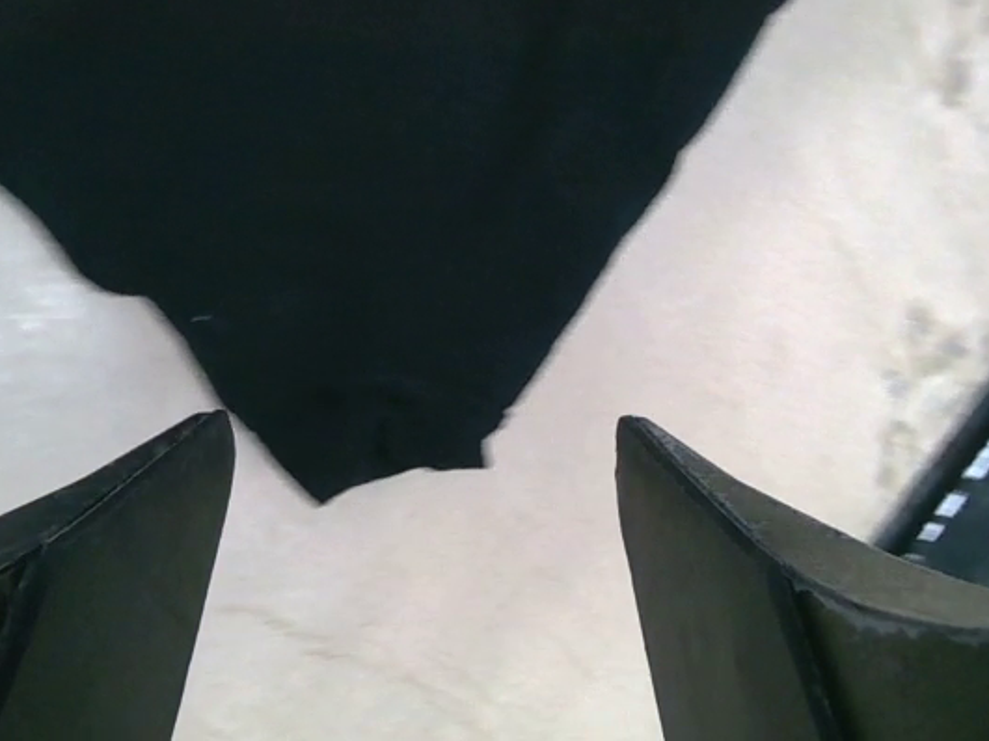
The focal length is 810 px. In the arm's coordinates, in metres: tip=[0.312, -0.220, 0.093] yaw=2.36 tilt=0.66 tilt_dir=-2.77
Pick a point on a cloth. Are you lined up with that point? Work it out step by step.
Cloth: pixel (332, 75)
Going straight down, the gripper lands at: (345, 319)
Error right in the image ≈ -0.003 m
Error up in the image ≈ 0.065 m
Image right, in the arm's axes = (cos(yaw), sin(yaw)) = (cos(2.36), sin(2.36)) = (-0.710, 0.704)
Image up, in the arm's axes = (-sin(yaw), cos(yaw)) = (-0.704, -0.710)
Move = error right * image right + error up * image up = -0.003 * (-0.710, 0.704) + 0.065 * (-0.704, -0.710) = (-0.044, -0.048) m
Target = tip + move = (0.312, -0.220) + (-0.044, -0.048) = (0.268, -0.268) m
Distance to move = sqrt((-0.044)^2 + (-0.048)^2) = 0.065 m
Lined up (within 0.02 m)? 0.065 >= 0.02, so no
